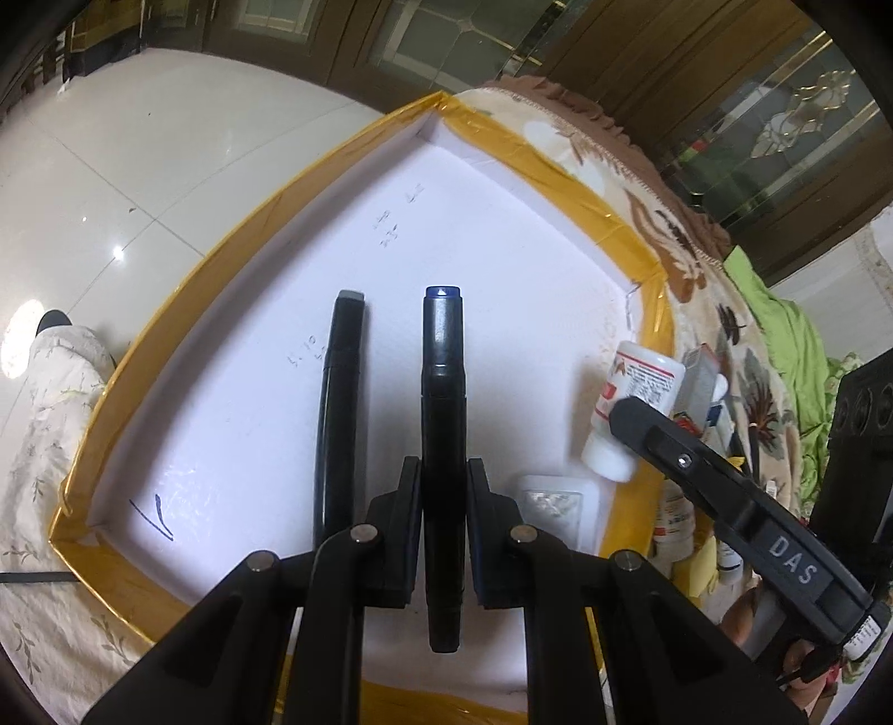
[request] Okay, the black marker seen at (x=441, y=325) versus the small white bottle seen at (x=674, y=527): which one's closer to the camera?
[reply] the black marker
[request] For my lab report, what is the width of the black marker seen at (x=441, y=325), in mm?
[reply] 14 millimetres
